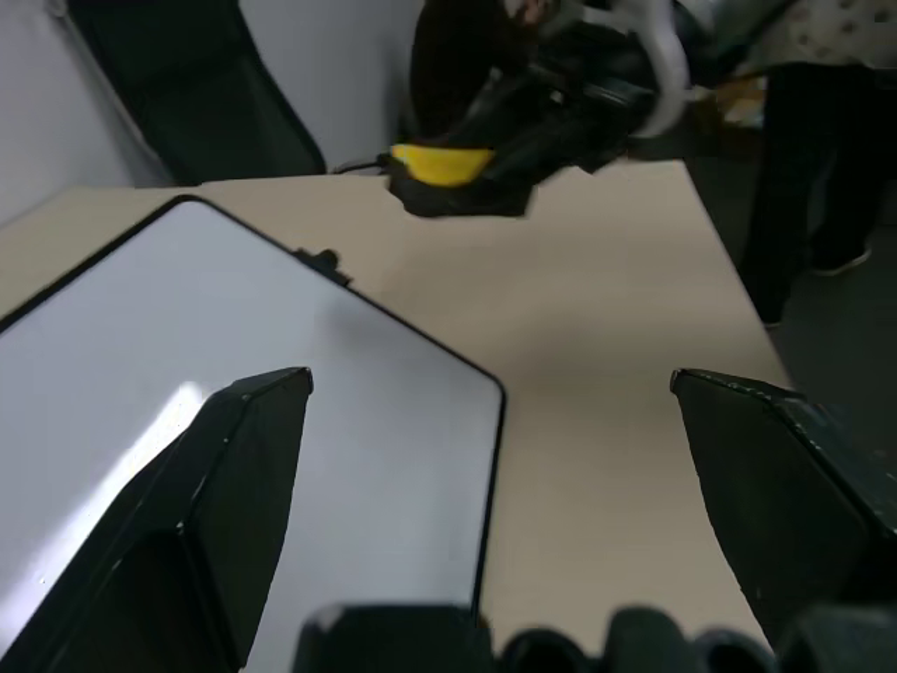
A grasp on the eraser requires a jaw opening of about 1.7 cm.
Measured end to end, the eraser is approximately 3.5 cm.
